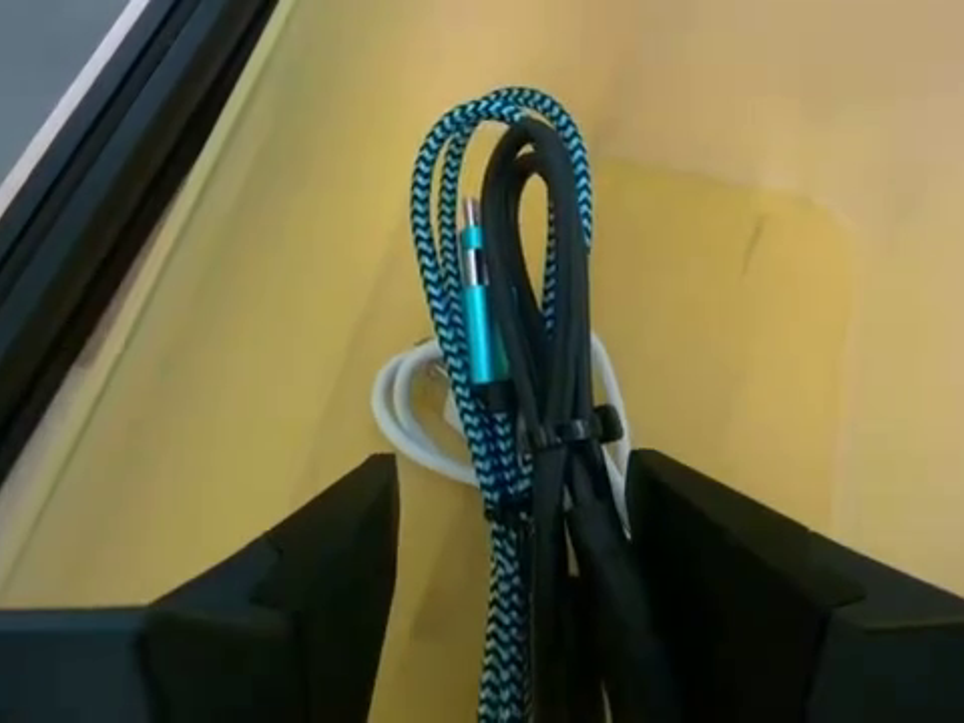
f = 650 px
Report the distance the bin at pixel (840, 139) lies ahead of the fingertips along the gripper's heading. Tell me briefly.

Around 76 mm forward.

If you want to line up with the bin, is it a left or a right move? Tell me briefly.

Hmm, right.

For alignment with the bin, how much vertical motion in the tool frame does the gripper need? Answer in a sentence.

Move 54 mm up.

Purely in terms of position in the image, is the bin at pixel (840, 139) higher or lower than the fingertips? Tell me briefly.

In the image, the bin at pixel (840, 139) appears higher than the fingertips.

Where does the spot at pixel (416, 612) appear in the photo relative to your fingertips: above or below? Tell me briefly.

In the photo, the spot at pixel (416, 612) is below the fingertips.

